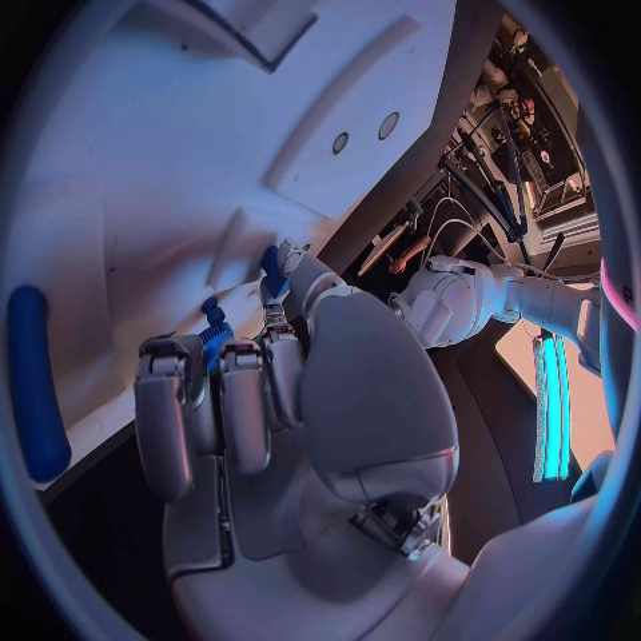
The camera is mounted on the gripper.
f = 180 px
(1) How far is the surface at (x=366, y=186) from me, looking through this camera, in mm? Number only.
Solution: 172
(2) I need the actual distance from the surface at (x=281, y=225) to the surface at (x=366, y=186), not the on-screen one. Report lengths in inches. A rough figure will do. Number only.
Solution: 5
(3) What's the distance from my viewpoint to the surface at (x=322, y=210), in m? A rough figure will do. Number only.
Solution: 0.14
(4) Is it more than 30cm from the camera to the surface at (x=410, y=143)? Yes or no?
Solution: no
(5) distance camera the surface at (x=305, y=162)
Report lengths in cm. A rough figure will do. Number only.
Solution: 8
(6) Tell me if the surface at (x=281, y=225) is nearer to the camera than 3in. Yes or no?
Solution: no
